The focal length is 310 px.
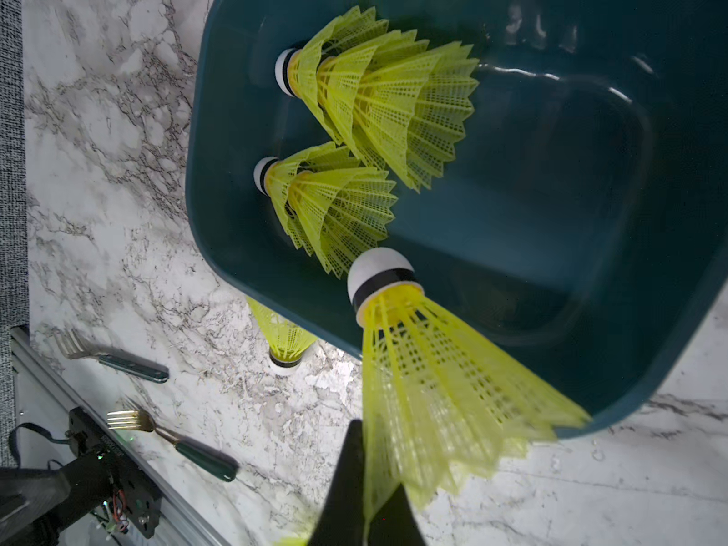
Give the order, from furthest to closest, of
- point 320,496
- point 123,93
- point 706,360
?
point 123,93
point 320,496
point 706,360

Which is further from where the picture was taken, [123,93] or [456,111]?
[123,93]

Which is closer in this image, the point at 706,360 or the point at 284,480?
the point at 706,360

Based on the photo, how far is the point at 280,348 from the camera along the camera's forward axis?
21.4 cm

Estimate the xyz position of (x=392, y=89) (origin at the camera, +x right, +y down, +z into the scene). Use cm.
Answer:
(1.4, -8.3, 14.6)

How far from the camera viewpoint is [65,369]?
456mm

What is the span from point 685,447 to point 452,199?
16.5 cm

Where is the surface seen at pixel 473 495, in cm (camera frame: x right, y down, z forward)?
(7.3, 13.7, 20.6)

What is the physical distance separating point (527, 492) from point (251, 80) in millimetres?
290

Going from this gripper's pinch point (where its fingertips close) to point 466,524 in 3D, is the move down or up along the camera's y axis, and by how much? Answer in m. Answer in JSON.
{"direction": "down", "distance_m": 0.111}

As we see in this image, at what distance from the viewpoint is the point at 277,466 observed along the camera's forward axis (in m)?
0.283

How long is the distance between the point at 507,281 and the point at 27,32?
0.622 meters

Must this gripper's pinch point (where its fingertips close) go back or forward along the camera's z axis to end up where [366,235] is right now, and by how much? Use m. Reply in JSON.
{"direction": "forward", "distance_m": 0.097}

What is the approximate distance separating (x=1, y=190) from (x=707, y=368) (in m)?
0.807

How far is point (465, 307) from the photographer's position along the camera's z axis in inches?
7.40

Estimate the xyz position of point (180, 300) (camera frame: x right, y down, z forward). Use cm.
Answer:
(-18.9, 2.6, 31.5)

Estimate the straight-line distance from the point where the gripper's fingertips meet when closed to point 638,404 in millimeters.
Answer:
93

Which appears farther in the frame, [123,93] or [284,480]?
[123,93]

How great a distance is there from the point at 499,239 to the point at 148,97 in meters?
0.345

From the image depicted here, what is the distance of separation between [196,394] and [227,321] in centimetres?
9.7

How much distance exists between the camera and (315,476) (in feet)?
0.869

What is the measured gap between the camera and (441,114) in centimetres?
16.3

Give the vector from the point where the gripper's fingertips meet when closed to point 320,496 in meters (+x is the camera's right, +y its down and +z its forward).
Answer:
(-0.038, 0.129, 0.169)

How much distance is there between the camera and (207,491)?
0.338 metres

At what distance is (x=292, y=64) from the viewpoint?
0.183m

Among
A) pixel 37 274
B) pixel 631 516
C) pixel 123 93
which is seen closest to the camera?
pixel 631 516

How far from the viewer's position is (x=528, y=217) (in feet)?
0.546
